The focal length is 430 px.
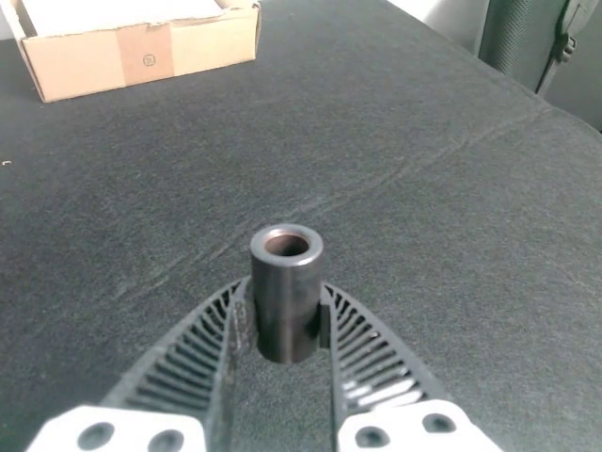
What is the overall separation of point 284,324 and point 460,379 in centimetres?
14.8

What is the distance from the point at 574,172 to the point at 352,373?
1.160 ft

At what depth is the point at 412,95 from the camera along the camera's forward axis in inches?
16.46

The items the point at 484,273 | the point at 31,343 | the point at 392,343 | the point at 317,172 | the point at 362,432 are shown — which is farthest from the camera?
the point at 317,172

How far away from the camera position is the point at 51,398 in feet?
0.654

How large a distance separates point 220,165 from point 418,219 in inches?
5.91

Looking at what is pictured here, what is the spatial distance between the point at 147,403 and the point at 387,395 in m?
0.048

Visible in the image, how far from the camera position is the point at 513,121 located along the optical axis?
40.6 centimetres

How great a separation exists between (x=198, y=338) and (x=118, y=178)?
22.5 cm

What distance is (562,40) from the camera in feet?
2.227

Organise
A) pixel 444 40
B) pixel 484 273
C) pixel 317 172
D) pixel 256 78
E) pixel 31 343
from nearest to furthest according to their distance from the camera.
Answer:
1. pixel 31 343
2. pixel 484 273
3. pixel 317 172
4. pixel 256 78
5. pixel 444 40

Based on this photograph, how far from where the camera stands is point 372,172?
13.12 inches

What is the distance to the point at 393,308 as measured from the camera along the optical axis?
9.92 inches

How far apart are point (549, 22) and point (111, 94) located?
0.646 metres

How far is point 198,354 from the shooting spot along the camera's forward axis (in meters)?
0.097

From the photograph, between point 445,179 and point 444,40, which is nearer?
point 445,179

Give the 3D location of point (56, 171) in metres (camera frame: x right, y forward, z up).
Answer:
(-0.165, 0.293, 0.033)

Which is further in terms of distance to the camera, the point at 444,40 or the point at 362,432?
the point at 444,40

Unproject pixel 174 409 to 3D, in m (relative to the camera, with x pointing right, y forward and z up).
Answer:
(-0.024, 0.084, -0.037)

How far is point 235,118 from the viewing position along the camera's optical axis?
1.184 ft

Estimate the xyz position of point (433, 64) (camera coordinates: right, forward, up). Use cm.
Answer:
(14.8, 46.6, 16.9)

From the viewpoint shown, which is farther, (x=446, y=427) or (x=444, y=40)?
(x=444, y=40)

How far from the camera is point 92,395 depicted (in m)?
0.202
